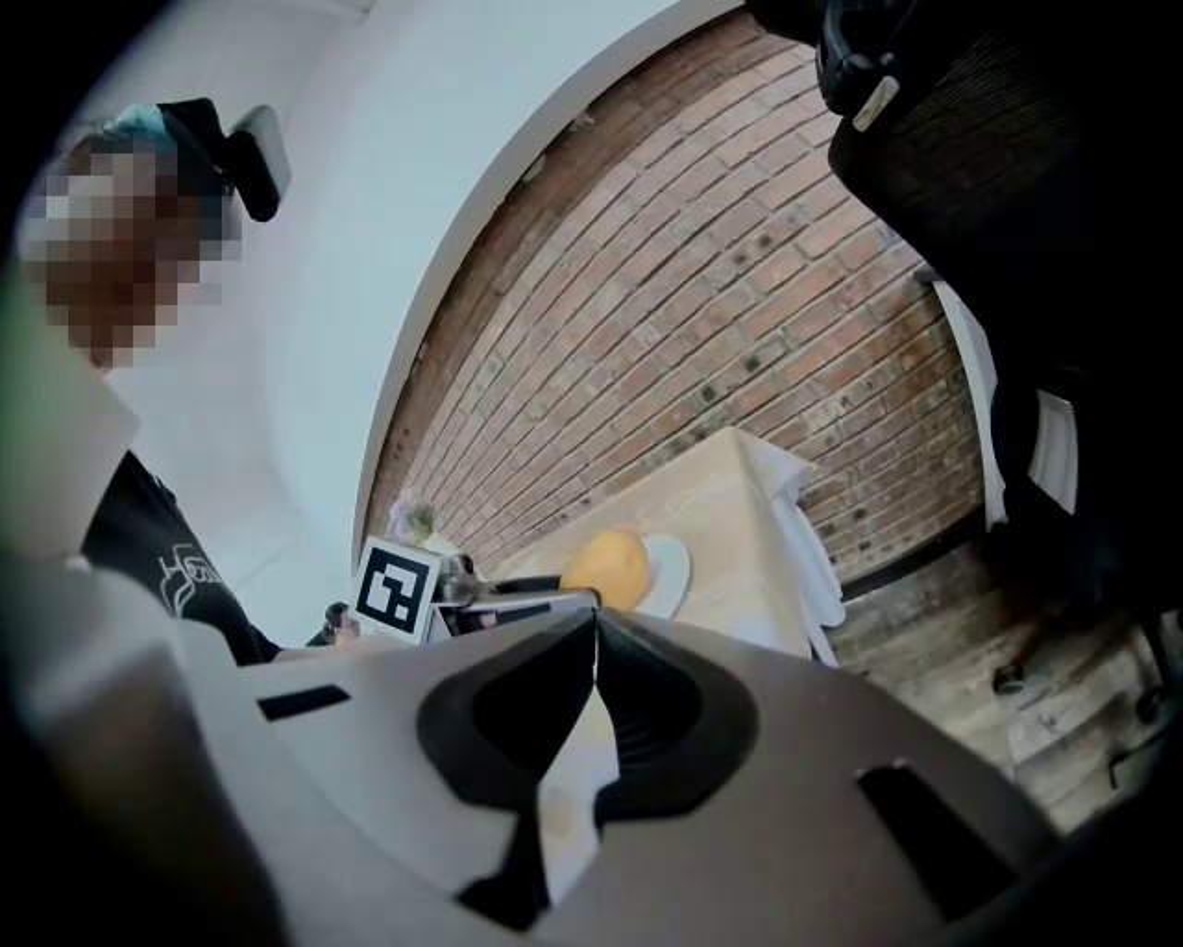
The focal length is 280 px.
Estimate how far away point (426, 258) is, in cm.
49.9
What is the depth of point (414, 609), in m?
0.17
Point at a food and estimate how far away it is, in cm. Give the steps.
Position in the image: (614, 563)
Edges: (578, 553), (647, 581)
Apparent size = √((647 - 578)² + (581 - 553)²) = 74 px
Real size ≈ 6.3 cm
Depth = focal length × real size / apparent size = 280 × 6.3 / 74 = 23.8 cm
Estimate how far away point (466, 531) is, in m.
1.19
